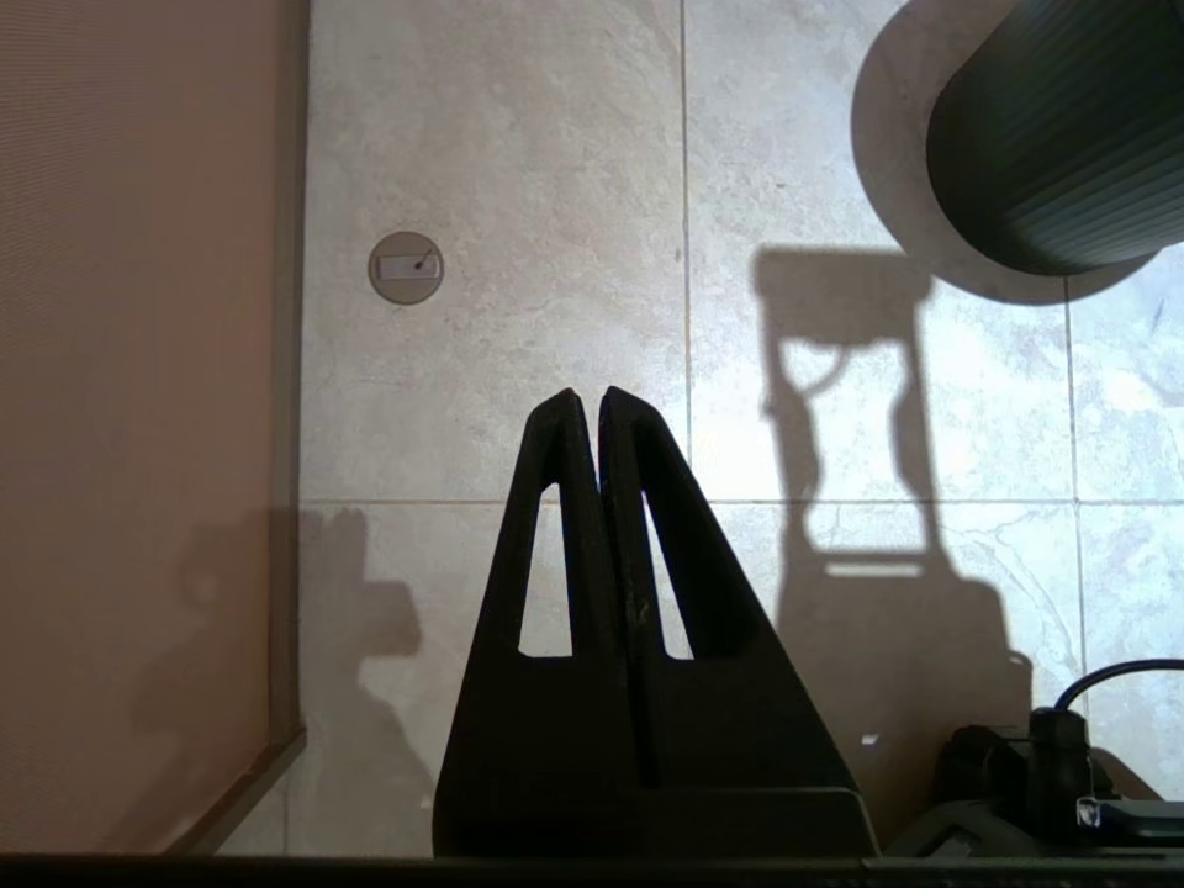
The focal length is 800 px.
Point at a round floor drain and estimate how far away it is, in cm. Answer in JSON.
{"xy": [406, 257], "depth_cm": 63.0}
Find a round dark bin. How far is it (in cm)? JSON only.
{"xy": [1119, 119], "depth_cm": 43.3}
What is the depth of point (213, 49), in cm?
47.5
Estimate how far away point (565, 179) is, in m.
0.635
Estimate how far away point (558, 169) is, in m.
0.636
